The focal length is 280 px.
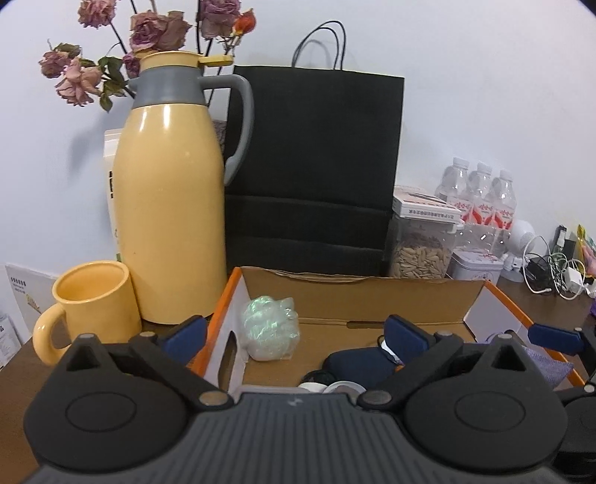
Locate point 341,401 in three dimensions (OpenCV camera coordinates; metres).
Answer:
(0.011, 0.036, 0.058)

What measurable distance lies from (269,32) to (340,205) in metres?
0.35

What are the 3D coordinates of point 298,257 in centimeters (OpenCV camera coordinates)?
(0.3, 1.4, 42.7)

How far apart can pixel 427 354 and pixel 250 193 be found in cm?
36.2

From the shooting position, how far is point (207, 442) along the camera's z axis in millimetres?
43

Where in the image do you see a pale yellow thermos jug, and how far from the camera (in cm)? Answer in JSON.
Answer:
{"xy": [170, 209], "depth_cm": 26.1}

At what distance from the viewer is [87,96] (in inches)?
10.09

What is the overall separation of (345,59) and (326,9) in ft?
0.37

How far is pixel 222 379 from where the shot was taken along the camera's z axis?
0.19 meters

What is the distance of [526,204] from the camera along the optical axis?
486 mm

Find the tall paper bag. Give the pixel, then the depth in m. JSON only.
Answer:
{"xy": [313, 164], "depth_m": 0.384}

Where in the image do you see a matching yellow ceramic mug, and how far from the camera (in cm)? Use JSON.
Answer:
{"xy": [91, 309], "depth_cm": 20.7}

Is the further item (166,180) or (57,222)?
(57,222)

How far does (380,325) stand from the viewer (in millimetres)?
330

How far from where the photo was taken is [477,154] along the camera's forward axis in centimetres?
45.9

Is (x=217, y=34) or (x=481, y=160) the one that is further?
(x=481, y=160)

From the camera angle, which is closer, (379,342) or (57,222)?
(379,342)

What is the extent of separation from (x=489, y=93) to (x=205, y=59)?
540 millimetres

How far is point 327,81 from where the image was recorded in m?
0.34

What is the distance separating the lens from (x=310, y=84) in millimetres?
346
